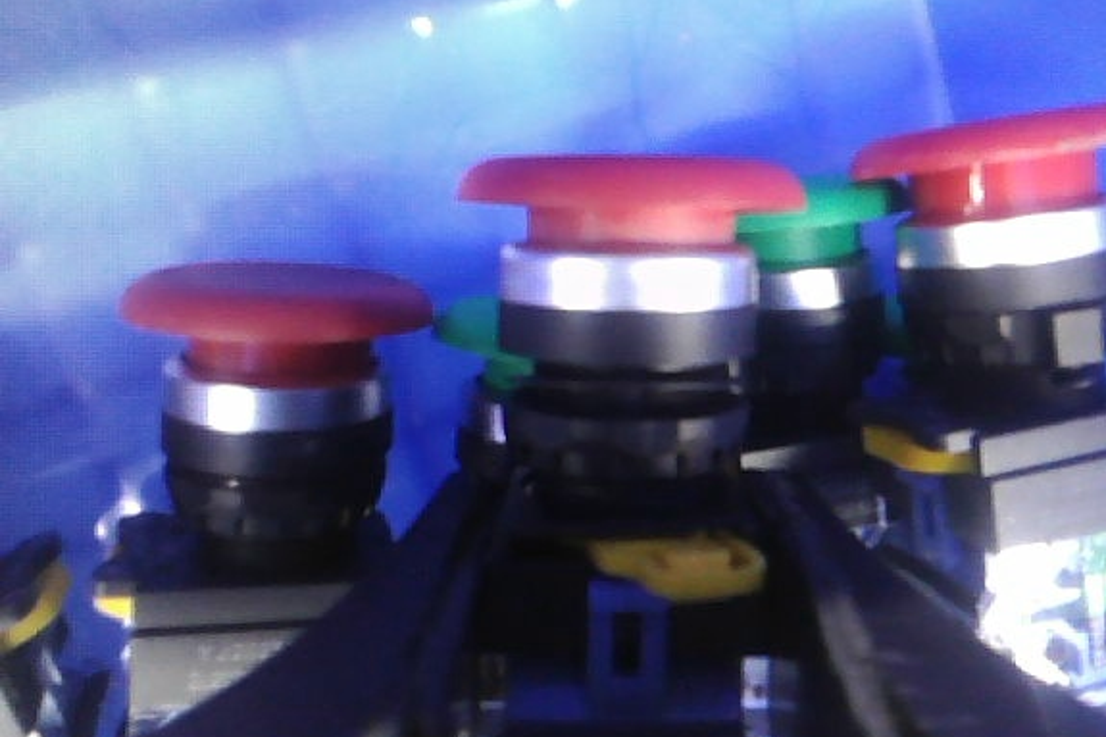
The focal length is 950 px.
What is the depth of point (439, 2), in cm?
14.2
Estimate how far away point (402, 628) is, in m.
0.079
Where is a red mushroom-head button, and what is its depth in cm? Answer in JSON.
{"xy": [606, 201], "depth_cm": 9.3}
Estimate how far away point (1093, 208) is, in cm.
11.3
